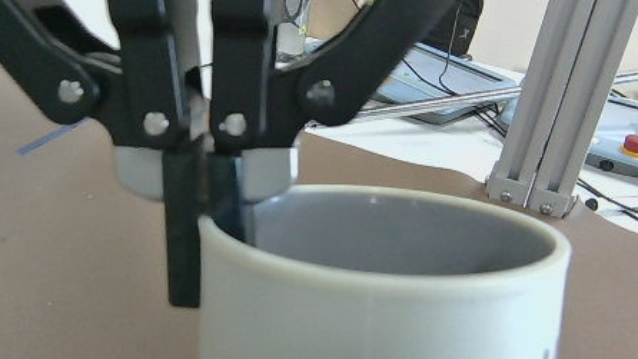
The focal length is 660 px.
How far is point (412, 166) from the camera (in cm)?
61.2
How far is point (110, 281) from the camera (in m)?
0.431
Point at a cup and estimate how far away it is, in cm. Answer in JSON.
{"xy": [378, 341], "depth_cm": 10.4}
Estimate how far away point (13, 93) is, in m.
0.667
